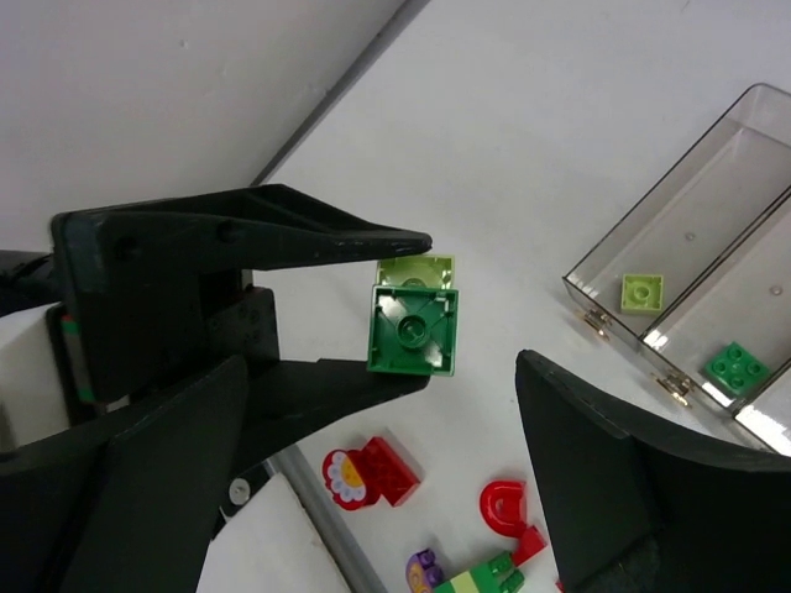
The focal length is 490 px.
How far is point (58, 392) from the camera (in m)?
0.153
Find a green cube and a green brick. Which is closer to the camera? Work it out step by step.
Green cube: pixel (413, 320), depth ≈ 19.9 cm
Green brick: pixel (734, 370), depth ≈ 37.8 cm
Depths: 19.9 < 37.8
Answer: green cube
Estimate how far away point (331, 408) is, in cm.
20.0
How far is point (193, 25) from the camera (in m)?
0.590
